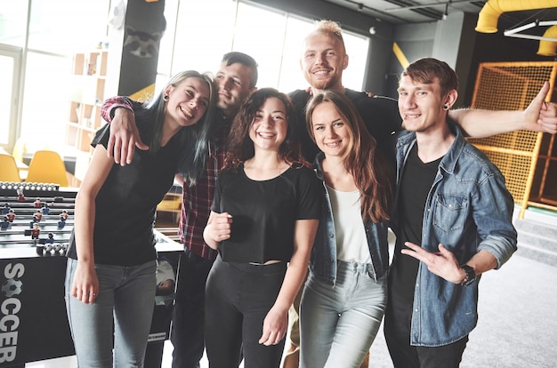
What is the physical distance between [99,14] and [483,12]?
6.42m

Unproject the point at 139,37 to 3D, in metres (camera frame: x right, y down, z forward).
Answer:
(-1.79, -1.88, 5.86)

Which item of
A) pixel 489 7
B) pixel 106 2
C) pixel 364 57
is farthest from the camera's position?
pixel 364 57

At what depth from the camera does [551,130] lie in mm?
1731

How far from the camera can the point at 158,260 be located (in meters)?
2.25

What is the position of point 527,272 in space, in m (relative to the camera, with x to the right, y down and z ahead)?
(3.72, 1.32, 6.82)

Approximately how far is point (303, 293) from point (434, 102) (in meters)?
0.97

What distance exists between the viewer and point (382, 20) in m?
10.0

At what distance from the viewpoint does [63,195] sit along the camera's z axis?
2.87 m

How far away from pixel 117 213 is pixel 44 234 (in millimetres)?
731

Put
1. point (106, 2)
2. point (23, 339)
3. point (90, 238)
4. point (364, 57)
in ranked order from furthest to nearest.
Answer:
point (364, 57) > point (106, 2) > point (23, 339) > point (90, 238)

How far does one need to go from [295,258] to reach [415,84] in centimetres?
86

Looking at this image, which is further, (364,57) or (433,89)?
(364,57)

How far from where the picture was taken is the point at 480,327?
14.4 ft

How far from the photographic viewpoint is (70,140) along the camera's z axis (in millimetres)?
8555

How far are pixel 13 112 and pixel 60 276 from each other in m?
6.76

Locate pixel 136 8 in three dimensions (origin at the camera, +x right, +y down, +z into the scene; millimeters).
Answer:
(-1784, -2209, 5738)

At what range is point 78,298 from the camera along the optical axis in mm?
1677

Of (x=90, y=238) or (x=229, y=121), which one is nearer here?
(x=90, y=238)

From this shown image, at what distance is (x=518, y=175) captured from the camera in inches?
333

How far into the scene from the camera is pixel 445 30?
876 cm

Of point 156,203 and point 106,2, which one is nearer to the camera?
point 156,203

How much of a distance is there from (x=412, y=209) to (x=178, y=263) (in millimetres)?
1188
